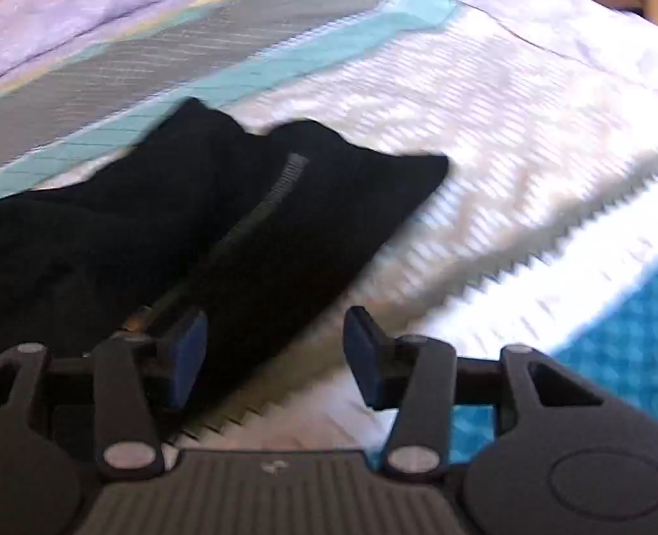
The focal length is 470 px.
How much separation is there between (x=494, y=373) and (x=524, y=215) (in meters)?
0.203

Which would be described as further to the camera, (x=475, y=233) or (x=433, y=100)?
(x=433, y=100)

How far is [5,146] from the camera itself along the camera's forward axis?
1.639ft

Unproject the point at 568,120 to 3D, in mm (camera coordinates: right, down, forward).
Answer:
(188, -106, 327)

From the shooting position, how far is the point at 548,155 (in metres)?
0.302

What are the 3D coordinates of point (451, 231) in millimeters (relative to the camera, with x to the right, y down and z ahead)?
(71, -20, 272)

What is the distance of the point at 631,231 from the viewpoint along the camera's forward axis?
24.6 centimetres

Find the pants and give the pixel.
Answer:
(127, 254)

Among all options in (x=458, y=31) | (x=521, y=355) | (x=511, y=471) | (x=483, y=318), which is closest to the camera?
(x=511, y=471)

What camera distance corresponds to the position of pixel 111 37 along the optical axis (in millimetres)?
724

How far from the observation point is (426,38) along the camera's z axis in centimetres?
46.9

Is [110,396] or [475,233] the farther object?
[475,233]

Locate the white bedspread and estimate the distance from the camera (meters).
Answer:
(539, 190), 0.281 meters

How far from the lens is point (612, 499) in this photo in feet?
0.161

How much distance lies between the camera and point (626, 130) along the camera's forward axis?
0.310 meters

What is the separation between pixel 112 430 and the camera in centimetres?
6.3

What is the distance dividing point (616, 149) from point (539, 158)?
6.4 centimetres

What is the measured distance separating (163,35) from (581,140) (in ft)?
2.060

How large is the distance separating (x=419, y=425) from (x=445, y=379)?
0.016 m
